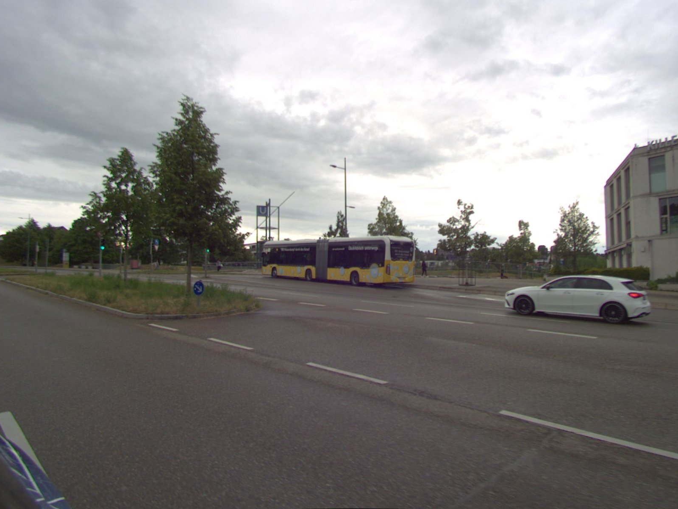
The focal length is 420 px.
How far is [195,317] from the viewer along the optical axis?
11861 mm

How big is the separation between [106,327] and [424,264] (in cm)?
3356

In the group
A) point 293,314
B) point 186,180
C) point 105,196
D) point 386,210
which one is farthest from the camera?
point 386,210

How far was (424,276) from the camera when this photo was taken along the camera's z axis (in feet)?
133

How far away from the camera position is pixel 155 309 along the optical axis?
11.9m

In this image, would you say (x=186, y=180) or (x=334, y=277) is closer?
(x=186, y=180)

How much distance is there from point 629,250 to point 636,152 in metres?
9.38

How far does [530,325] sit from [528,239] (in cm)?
3385

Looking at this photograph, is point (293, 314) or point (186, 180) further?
point (186, 180)

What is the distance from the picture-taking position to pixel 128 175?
2076cm

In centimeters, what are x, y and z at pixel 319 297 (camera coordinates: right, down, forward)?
(-97, 215, 2183)

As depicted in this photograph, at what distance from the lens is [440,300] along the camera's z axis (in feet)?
67.0

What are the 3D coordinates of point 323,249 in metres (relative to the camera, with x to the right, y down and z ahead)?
(-1.16, -0.36, 32.58)

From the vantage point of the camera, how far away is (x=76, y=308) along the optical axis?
14.9 m

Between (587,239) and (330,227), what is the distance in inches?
1233

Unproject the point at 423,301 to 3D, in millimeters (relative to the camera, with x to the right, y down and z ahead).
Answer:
(4041, 2185, 20014)

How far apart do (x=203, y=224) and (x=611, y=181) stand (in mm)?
52486

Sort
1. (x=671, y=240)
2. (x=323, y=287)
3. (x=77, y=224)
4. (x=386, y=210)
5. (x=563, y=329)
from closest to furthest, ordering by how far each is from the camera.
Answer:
(x=563, y=329)
(x=323, y=287)
(x=386, y=210)
(x=671, y=240)
(x=77, y=224)

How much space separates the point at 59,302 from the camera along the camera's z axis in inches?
673

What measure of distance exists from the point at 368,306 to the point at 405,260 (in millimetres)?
11456

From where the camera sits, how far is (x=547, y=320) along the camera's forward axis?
1246 cm

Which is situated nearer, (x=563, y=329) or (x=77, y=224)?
(x=563, y=329)

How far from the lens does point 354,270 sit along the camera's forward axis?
29325mm
